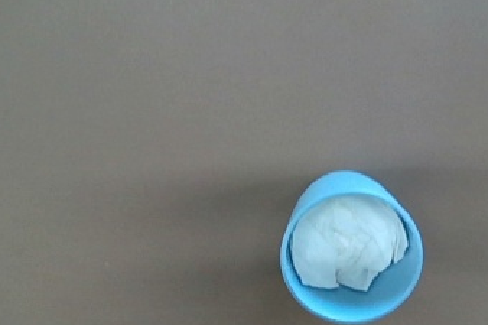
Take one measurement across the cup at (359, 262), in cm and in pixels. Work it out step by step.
True size ~ 8.1 cm
Endpoints: (298, 201), (401, 304)
Apparent size = sqrt((401 - 298)**2 + (304 - 201)**2) = 146 px
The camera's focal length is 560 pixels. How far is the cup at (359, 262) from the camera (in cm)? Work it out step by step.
Depth = focal length * true size / apparent size = 560 * 8.1 / 146 = 31.1 cm
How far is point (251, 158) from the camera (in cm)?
40.5
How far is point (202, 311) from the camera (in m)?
0.430
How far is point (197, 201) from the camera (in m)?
0.413
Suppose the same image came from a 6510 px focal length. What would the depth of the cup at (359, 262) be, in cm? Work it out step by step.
Depth = focal length * true size / apparent size = 6510 * 8.1 / 146 = 361.2 cm
